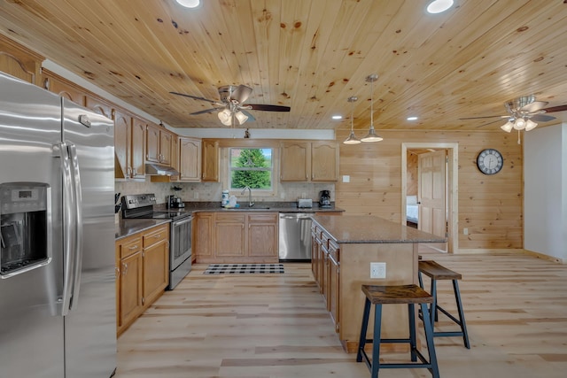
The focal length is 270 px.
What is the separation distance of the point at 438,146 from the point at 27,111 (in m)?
5.76

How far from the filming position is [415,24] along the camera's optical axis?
6.00 ft

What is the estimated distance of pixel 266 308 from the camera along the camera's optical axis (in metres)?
2.86

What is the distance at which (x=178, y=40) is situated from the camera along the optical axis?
79.7 inches

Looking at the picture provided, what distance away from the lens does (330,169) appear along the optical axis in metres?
4.85

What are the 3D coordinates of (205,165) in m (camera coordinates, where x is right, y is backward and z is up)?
(-1.42, -4.80, 0.42)

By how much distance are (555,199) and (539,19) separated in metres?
4.27

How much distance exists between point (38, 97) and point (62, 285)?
2.90ft

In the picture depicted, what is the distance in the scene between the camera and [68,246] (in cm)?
129

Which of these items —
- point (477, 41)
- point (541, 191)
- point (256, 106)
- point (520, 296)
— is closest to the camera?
point (477, 41)

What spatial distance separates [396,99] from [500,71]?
106cm

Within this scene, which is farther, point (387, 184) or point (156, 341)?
point (387, 184)

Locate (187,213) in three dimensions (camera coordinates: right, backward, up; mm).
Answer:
(-1411, -3900, -364)

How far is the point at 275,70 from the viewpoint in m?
2.56

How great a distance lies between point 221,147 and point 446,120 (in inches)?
157

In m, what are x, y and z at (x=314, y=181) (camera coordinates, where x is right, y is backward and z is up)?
(0.58, -4.87, 0.15)

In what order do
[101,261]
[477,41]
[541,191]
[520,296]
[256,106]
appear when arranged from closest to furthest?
[101,261] < [477,41] < [256,106] < [520,296] < [541,191]

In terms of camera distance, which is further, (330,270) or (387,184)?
(387,184)

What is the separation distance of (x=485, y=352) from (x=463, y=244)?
352 cm

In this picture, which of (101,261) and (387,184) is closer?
(101,261)

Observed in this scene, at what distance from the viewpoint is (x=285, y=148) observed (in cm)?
486

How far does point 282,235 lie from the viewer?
4.52m

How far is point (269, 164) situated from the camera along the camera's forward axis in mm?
5184
